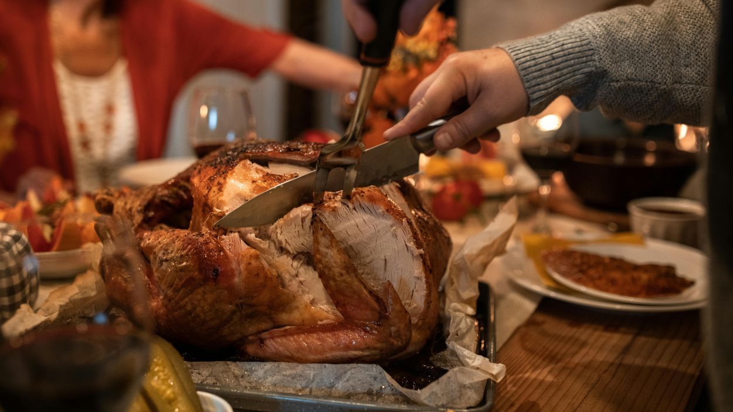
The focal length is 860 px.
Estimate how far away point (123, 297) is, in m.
0.64
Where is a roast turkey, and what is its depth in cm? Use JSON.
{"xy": [283, 262], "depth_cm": 85.6}
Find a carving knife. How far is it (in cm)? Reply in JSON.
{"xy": [367, 174], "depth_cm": 86.5}
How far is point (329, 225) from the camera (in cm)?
83.9
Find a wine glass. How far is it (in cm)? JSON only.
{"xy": [547, 149], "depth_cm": 130.3}
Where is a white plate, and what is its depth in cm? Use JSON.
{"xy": [536, 284], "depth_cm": 106.4}
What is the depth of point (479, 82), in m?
0.92
